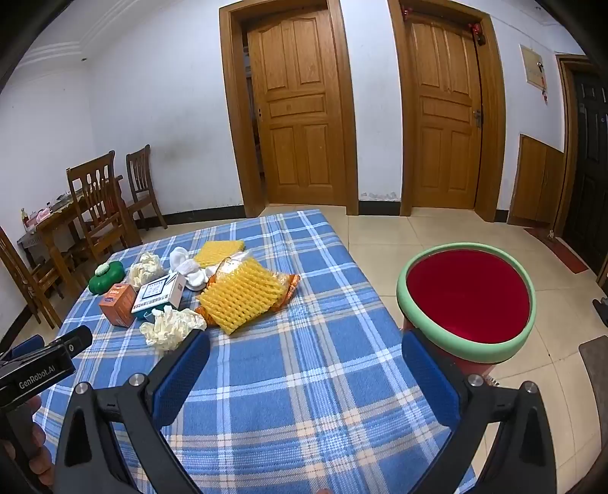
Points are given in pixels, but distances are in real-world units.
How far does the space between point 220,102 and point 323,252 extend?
1834 mm

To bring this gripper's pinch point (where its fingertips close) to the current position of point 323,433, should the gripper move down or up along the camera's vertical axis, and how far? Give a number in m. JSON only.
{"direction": "down", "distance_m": 0.092}

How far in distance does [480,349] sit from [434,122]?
2.027 meters

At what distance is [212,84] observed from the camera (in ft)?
4.473

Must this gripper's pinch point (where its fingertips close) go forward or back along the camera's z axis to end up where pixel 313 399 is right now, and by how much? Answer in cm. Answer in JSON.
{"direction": "forward", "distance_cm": 4.1}

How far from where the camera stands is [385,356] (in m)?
0.196

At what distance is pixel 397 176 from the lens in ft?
5.337

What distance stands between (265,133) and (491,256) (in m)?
2.073

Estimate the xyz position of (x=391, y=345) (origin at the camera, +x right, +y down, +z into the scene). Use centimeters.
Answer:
(8.4, 7.9, 20.5)

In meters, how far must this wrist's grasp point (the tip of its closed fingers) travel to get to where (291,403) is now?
0.089

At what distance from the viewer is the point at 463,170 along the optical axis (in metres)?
1.671

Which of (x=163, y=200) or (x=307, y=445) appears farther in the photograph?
(x=163, y=200)

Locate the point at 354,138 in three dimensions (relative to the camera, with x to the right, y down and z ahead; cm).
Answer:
(36.4, -92.3, 151.3)

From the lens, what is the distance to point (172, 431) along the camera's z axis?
142 millimetres

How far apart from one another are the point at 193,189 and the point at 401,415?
2.276m

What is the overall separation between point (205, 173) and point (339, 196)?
123.0 cm

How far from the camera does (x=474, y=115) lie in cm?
134.3

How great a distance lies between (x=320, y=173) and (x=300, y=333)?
1.927 meters

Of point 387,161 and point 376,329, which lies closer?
point 376,329

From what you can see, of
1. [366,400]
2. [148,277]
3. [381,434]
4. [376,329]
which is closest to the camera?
[381,434]

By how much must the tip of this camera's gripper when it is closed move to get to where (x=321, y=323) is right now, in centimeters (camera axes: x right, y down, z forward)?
(1.7, 2.7, 11.3)

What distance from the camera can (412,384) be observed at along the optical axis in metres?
0.165

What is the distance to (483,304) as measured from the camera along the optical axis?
0.370m

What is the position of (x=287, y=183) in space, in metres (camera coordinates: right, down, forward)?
(-0.163, -0.754, 2.101)

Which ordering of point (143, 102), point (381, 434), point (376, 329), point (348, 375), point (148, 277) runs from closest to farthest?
1. point (381, 434)
2. point (348, 375)
3. point (376, 329)
4. point (148, 277)
5. point (143, 102)

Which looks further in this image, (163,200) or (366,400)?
(163,200)

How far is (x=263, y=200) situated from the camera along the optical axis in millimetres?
2142
